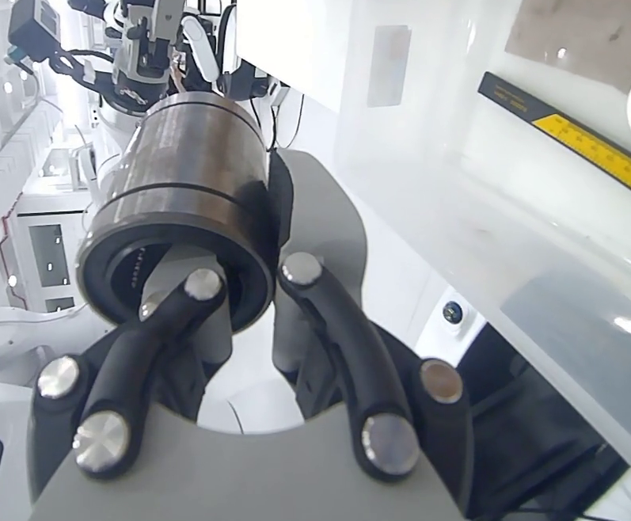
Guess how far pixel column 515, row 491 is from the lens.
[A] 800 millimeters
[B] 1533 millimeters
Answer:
A
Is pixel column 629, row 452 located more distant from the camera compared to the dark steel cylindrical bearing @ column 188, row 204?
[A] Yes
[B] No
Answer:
A
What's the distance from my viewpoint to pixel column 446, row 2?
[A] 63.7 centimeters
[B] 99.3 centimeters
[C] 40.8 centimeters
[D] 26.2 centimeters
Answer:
D
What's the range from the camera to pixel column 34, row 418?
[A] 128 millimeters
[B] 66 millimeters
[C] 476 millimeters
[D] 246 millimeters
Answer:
B
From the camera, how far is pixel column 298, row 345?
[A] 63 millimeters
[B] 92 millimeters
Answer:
B
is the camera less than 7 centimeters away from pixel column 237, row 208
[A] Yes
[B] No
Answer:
B
